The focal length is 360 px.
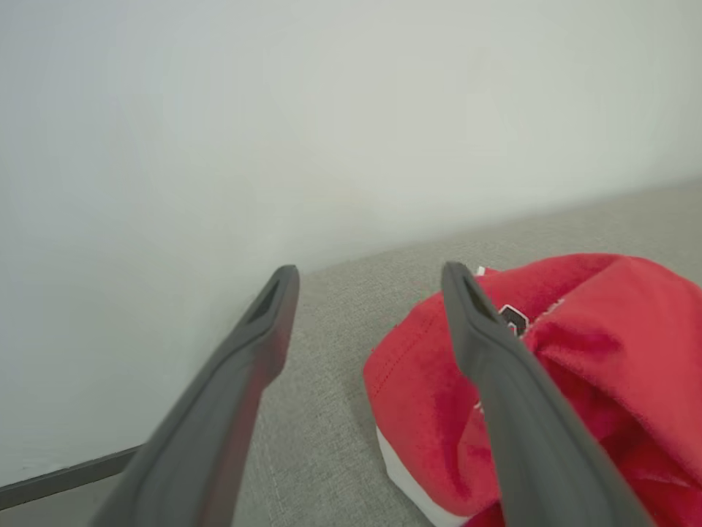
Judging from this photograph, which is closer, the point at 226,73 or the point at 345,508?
the point at 345,508

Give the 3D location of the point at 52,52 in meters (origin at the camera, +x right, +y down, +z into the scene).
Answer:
(-0.169, -0.120, 0.195)

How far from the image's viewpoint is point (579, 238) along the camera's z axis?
30.8cm

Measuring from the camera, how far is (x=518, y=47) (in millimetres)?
305

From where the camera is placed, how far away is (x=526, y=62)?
317mm

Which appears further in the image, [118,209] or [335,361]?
[118,209]

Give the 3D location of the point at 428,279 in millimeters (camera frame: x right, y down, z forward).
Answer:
(52, 10, 244)

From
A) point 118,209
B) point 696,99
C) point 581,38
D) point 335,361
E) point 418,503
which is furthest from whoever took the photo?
point 696,99

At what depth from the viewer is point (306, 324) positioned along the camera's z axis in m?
0.21

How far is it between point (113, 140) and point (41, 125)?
1.58 inches

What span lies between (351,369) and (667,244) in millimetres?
321

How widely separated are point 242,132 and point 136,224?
0.12m

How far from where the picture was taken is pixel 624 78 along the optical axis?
1.224 ft

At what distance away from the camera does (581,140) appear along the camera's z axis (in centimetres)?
41.7

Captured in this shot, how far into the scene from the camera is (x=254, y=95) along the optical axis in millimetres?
254

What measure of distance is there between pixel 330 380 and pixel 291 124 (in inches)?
7.67

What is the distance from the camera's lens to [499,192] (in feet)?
1.43

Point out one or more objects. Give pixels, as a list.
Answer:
- red garment (614, 365)
